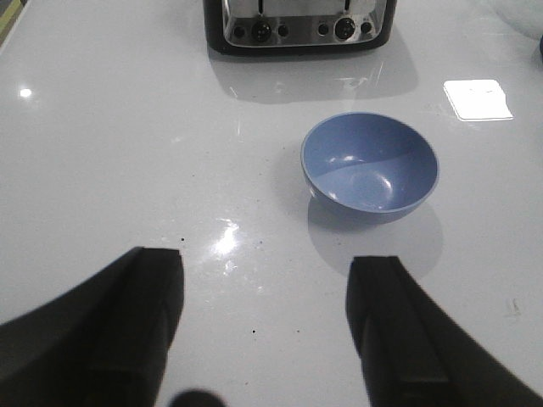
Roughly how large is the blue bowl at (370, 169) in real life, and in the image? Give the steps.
Real span ≈ 13.2 cm
Opposite edges: (302, 148), (434, 187)
Apparent span = √((434 − 302)² + (187 − 148)²) = 138 px
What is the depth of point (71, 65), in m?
0.595
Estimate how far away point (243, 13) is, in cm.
55.6
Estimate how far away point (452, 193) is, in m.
0.454
